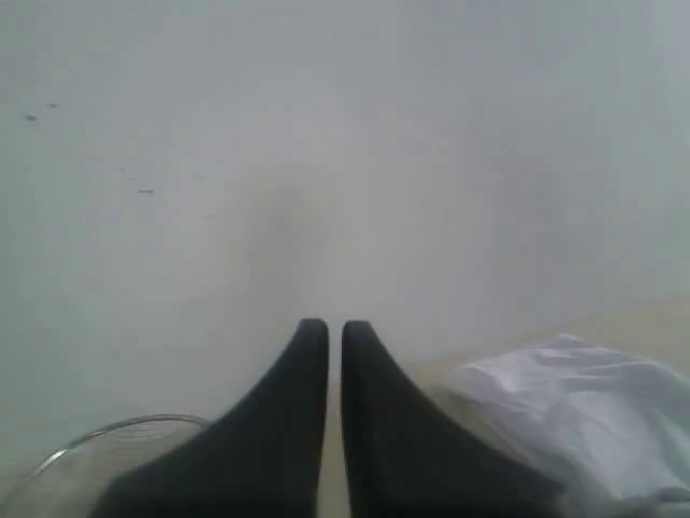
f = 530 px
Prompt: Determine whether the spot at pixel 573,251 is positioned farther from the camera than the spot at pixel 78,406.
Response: Yes.

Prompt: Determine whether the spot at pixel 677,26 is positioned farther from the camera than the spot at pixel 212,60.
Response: Yes.

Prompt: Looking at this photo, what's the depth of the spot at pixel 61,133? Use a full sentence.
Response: The camera's distance to the spot at pixel 61,133 comes out to 58.8 centimetres.

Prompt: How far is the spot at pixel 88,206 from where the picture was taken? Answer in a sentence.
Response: The spot at pixel 88,206 appears at a camera distance of 60.8 centimetres.

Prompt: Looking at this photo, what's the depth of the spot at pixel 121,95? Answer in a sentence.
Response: Relative to the camera, the spot at pixel 121,95 sits at a depth of 60.2 centimetres.

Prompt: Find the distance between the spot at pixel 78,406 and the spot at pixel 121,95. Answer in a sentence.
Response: The distance from the spot at pixel 78,406 to the spot at pixel 121,95 is 36.7 centimetres.

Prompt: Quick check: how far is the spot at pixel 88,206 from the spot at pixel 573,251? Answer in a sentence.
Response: Measured point to point, the spot at pixel 88,206 and the spot at pixel 573,251 are 74.4 centimetres apart.

